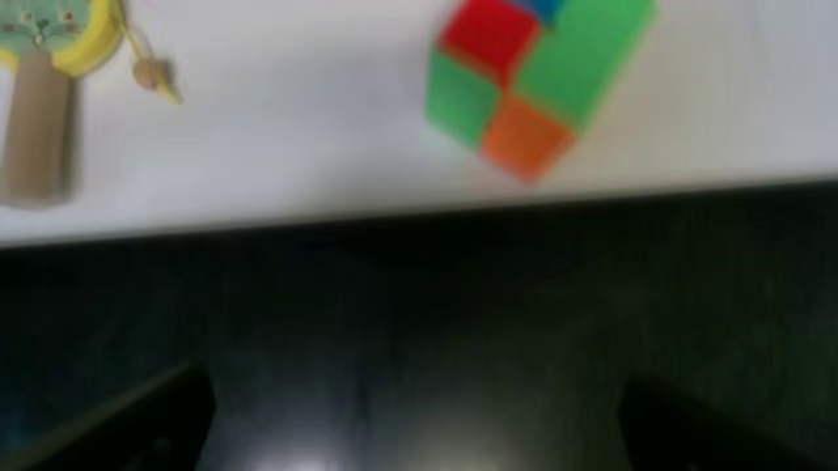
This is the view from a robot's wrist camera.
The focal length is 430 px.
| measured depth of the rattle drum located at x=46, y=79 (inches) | 6 |
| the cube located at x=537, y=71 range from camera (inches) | 5 |
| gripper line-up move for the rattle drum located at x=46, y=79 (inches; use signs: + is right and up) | (-6, 2) |
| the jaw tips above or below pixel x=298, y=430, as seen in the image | above |
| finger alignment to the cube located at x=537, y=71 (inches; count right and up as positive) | (1, 2) |
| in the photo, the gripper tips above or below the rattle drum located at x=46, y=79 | below |
